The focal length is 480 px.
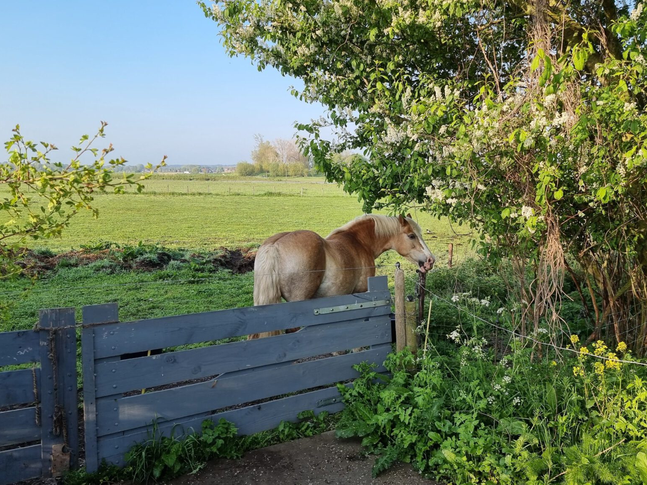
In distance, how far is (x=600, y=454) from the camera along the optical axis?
2.87m

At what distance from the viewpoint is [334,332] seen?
4.01 metres

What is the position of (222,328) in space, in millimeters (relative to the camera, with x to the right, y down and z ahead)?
(-737, 630, 3507)

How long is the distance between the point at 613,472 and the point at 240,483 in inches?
89.0

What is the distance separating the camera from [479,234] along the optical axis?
5.03 metres

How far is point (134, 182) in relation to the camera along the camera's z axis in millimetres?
2157

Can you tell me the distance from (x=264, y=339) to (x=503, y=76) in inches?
146

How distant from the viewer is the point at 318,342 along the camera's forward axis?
3921mm

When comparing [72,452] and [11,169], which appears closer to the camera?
[11,169]

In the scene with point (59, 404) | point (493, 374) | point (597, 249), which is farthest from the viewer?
point (597, 249)

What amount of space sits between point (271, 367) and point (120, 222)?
423 inches

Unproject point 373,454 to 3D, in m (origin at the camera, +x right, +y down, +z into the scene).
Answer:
(0.37, 1.55, 3.46)

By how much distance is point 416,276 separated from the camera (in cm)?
845

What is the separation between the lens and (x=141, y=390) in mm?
4243

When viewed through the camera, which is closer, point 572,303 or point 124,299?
point 572,303

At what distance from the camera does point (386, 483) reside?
10.3ft

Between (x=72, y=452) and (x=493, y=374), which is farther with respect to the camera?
(x=493, y=374)

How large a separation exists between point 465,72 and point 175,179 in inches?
612

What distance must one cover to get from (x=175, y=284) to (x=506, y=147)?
6534 mm

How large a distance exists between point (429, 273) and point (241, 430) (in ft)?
17.0

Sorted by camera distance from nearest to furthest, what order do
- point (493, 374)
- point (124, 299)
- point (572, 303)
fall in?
1. point (493, 374)
2. point (572, 303)
3. point (124, 299)

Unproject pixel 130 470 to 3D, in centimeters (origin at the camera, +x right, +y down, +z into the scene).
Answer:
(-126, 149, 315)

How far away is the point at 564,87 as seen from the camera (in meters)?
3.69
